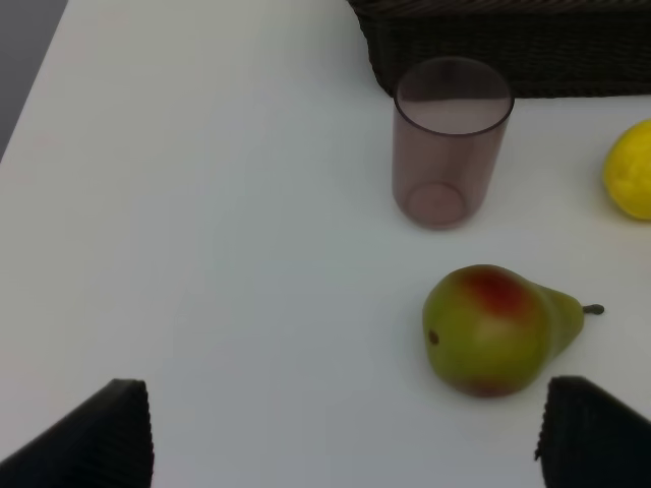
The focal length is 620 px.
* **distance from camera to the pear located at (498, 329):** 275 mm
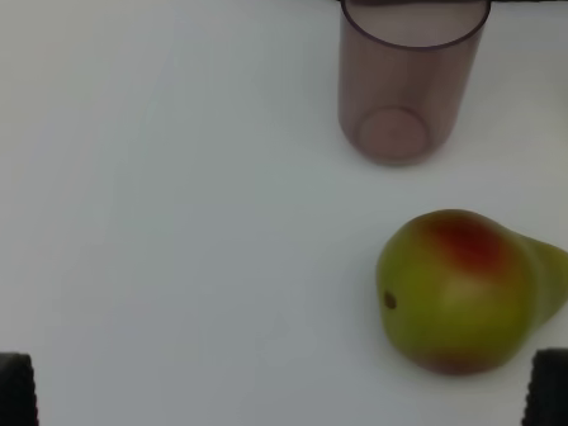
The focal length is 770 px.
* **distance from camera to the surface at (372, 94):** 329 mm
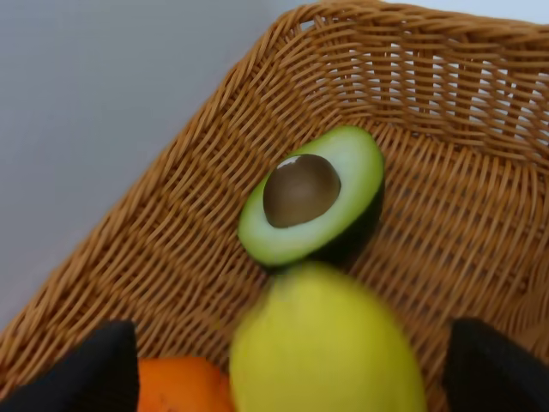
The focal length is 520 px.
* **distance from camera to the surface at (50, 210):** 292 mm
